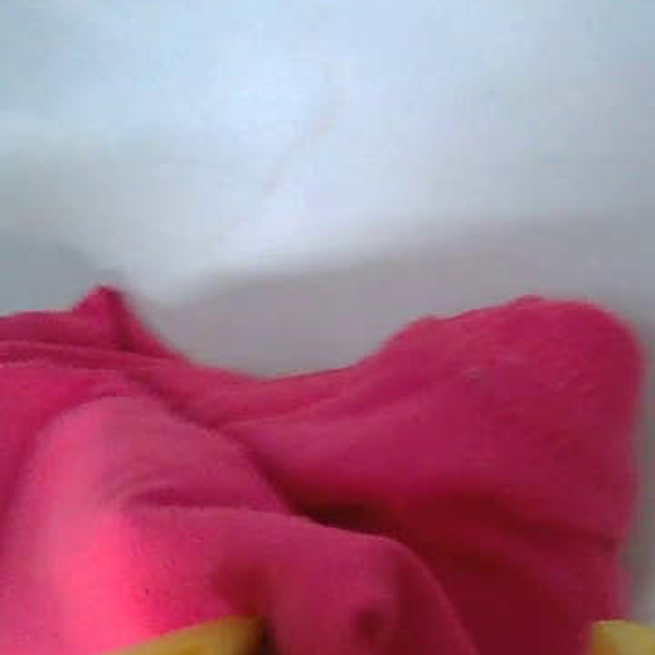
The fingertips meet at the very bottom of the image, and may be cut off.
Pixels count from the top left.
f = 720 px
Would the jaws have to travel up or down in the wrist-cam image to be aimed directly at the pink cloth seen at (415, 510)?
Up.

Need depth of the pink cloth from the camera. (in cm)
10 centimetres.

